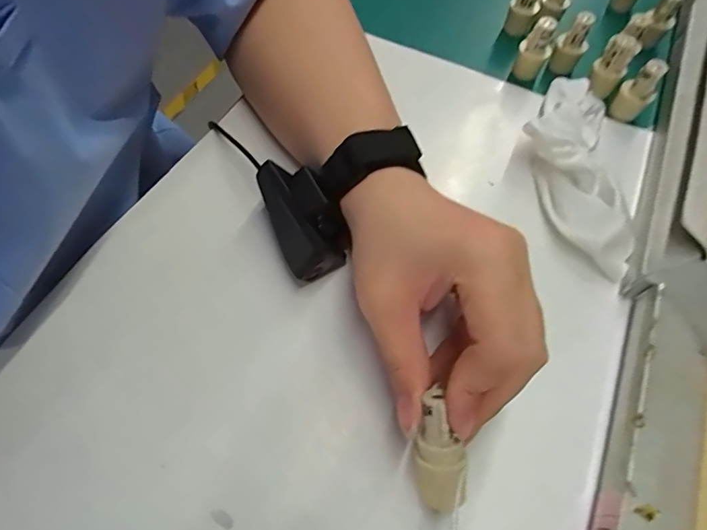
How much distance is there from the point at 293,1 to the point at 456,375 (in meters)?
0.254

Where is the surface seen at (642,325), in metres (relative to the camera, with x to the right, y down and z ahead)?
(0.151, 0.033, 0.255)

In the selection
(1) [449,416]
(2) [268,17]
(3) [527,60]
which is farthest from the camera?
(3) [527,60]

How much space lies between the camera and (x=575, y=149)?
12.21 inches

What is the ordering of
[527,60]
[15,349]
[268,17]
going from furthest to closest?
[527,60], [268,17], [15,349]

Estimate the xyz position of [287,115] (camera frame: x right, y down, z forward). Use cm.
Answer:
(-4.3, -9.4, 29.5)

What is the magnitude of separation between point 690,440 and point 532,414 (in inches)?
2.68

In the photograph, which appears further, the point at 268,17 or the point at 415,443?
the point at 268,17

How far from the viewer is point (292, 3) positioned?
0.302 meters

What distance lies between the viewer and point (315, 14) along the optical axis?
0.304 metres

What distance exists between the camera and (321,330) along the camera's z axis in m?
0.257

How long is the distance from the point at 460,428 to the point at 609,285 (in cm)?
15.5

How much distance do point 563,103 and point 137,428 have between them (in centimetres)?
34.9

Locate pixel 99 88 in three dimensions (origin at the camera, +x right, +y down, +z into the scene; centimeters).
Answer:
(-13.5, -9.3, 24.0)

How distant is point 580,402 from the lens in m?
0.251

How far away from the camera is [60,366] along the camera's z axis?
9.09 inches

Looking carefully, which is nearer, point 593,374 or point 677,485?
point 677,485

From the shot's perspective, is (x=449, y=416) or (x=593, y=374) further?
(x=593, y=374)

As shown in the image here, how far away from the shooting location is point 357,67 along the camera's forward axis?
0.980 feet

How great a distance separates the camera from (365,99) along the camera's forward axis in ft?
0.941

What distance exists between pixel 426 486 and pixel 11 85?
0.243 m

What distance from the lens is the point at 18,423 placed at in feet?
0.725

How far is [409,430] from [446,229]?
0.302ft
